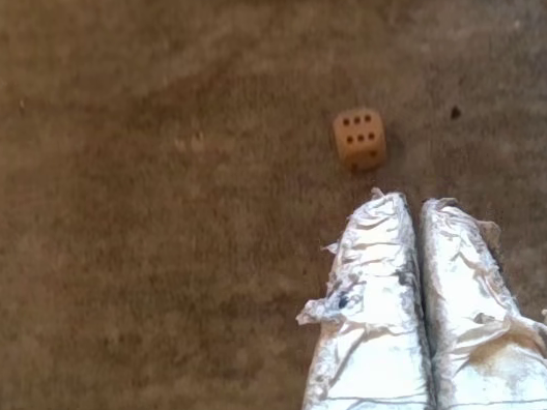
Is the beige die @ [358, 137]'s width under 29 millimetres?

No

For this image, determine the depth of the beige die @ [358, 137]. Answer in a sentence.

The depth is 704 millimetres.

